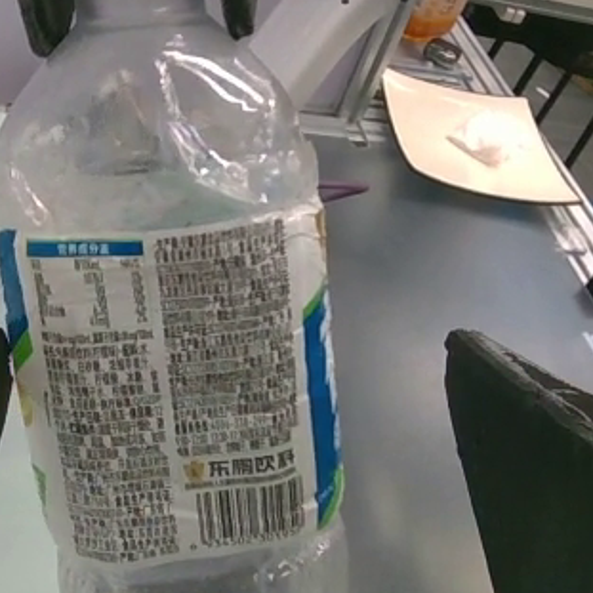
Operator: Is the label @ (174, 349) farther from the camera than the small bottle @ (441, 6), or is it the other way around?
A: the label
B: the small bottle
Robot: B: the small bottle
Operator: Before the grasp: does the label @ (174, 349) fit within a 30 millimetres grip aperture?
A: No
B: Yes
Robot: A: No
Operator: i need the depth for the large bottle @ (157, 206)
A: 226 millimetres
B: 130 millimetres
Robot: B: 130 millimetres
